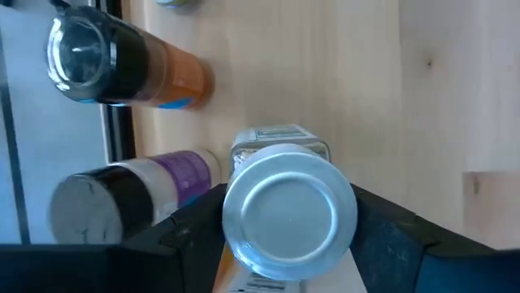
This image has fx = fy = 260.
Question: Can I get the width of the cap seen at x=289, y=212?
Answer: About 42 mm

